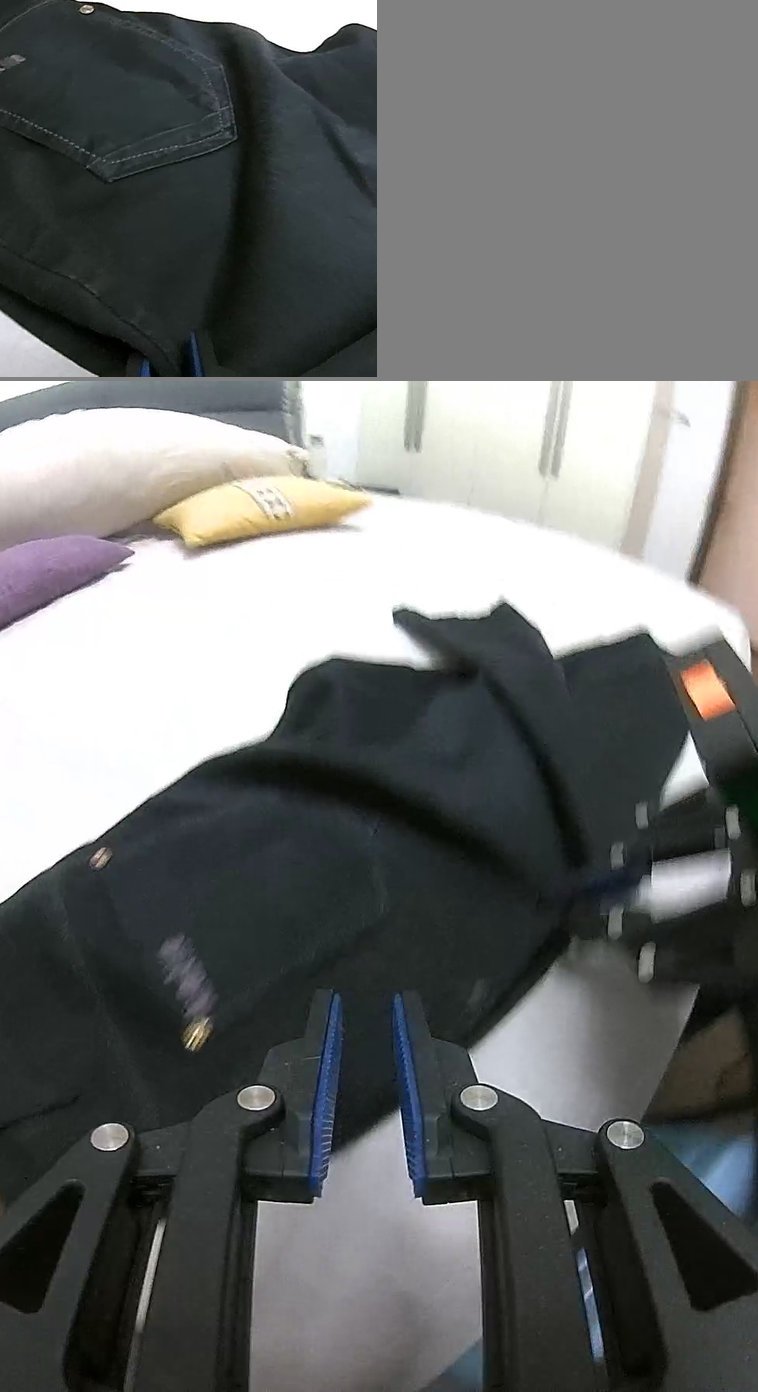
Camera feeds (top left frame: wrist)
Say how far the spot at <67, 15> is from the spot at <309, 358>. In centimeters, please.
about 23.2 centimeters
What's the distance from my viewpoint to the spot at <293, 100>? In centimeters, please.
about 16.2 centimeters
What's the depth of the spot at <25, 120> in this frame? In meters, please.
about 0.154 meters
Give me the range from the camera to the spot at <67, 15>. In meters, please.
about 0.208 meters
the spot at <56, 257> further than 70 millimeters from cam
yes
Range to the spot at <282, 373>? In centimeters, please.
about 10.4 centimeters
